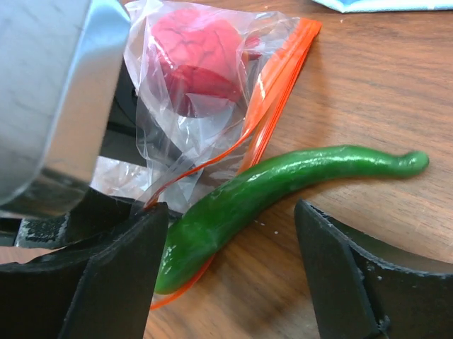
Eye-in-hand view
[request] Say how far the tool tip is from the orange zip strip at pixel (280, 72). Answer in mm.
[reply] 89
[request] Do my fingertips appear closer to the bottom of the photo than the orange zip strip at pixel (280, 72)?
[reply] yes
